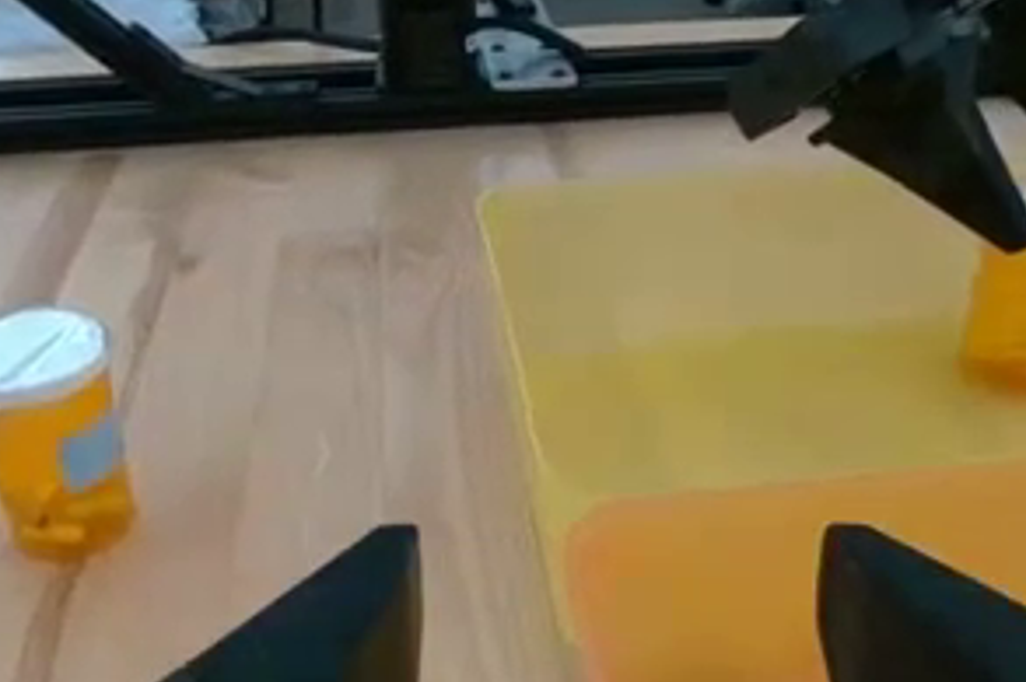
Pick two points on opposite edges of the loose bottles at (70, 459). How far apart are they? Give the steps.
Physical size ≈ 7.6 cm
Opposite edges: (9, 316), (106, 544)
Size in pixels = √((106 − 9)² + (544 − 316)²) = 248 px
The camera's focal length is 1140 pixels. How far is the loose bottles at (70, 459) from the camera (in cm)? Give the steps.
Distance from the camera = focal length × physical size / size in pixels = 1140 × 7.6 / 248 = 34.9 cm
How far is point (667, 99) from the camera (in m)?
0.659
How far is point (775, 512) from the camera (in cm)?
27.0
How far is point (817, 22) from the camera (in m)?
0.336
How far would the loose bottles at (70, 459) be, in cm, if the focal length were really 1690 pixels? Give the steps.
Distance from the camera = focal length × physical size / size in pixels = 1690 × 7.6 / 248 = 51.8 cm
